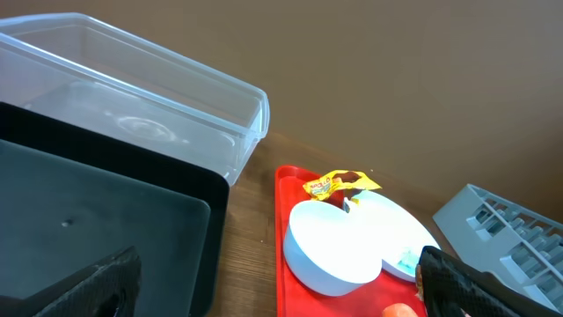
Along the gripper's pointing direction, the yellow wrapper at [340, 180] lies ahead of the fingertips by 12.1 inches.
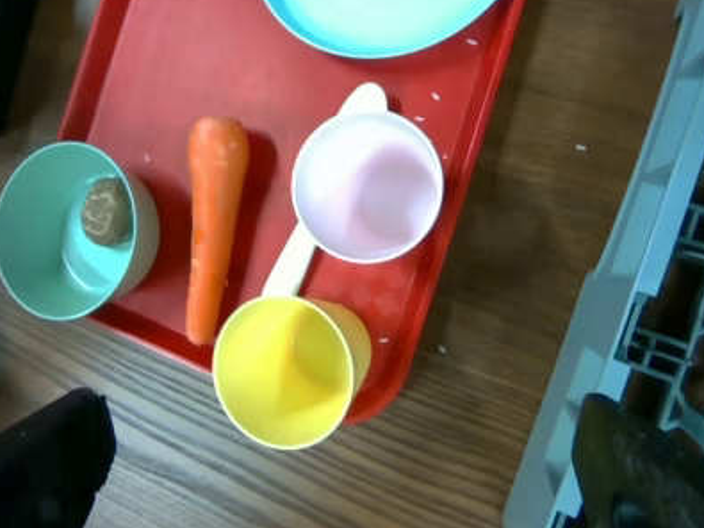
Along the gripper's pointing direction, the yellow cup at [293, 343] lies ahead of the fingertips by 8.5 inches.
